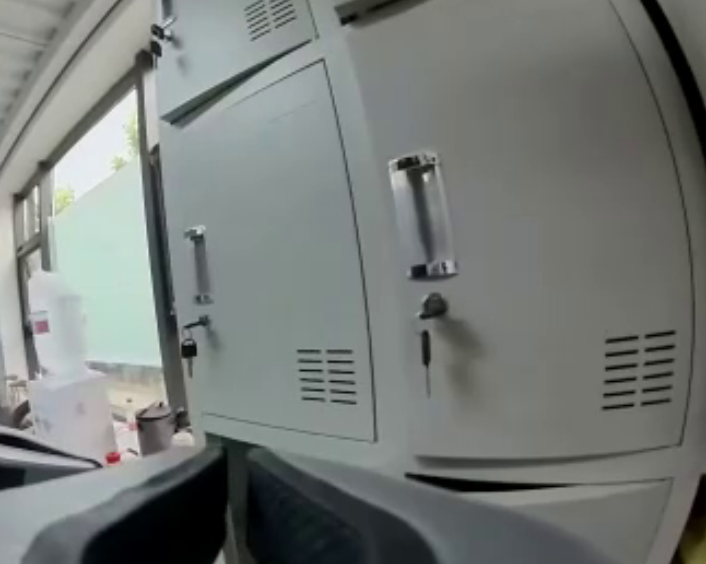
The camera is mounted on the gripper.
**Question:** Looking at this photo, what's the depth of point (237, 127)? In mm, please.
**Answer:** Approx. 384 mm.

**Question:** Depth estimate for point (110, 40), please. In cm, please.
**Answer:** Approx. 124.0 cm.

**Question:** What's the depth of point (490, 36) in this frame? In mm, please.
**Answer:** Approx. 276 mm.

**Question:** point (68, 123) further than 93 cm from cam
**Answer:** Yes.

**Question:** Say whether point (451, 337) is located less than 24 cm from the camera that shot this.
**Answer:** No.

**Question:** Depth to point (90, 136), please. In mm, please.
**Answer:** Approx. 1768 mm.

